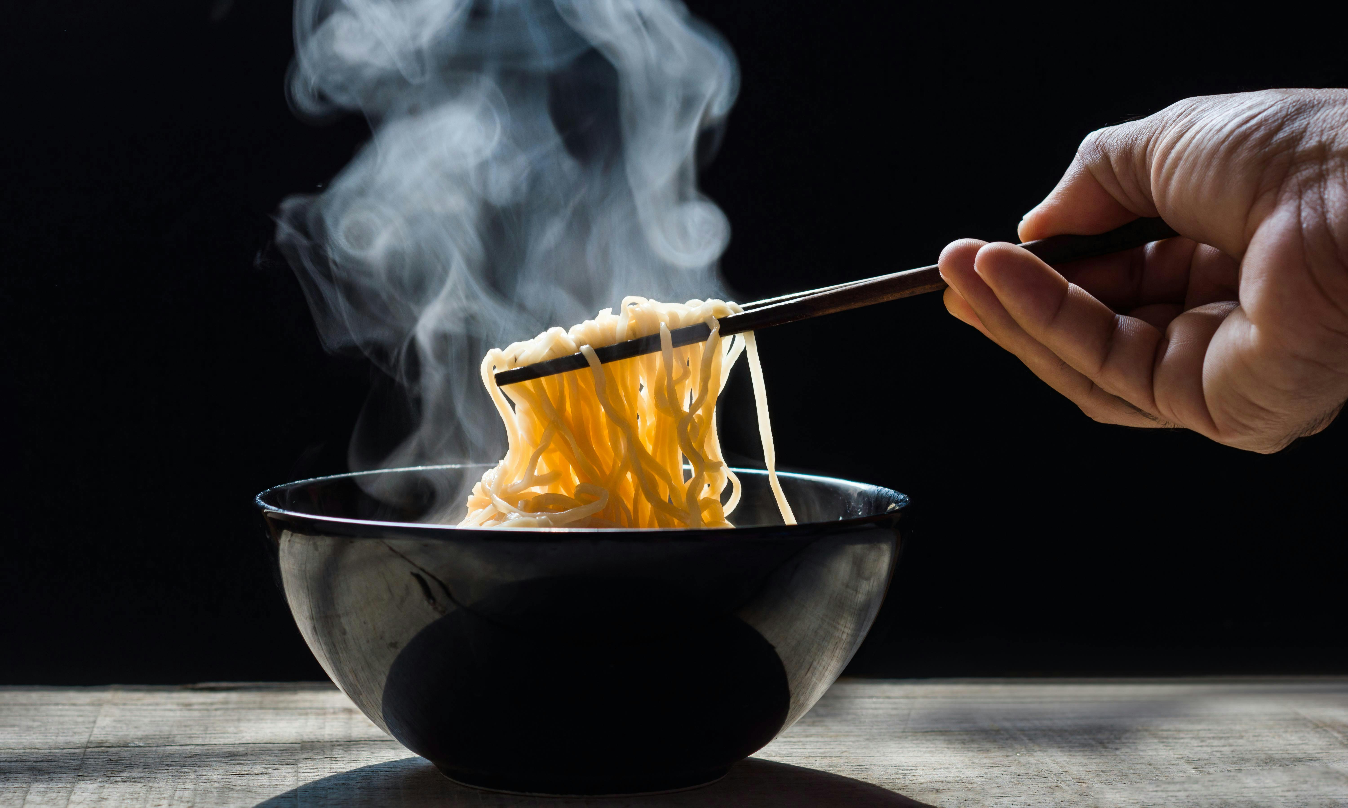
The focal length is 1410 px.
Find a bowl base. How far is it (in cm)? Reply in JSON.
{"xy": [582, 785], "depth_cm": 37.5}
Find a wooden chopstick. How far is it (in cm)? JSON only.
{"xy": [851, 299], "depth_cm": 43.6}
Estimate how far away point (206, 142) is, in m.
0.60
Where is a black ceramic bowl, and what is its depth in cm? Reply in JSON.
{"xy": [581, 628], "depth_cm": 35.6}
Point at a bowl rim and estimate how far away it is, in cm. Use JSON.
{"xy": [561, 534], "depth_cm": 34.9}
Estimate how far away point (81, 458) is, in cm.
59.9
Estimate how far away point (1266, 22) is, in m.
0.64
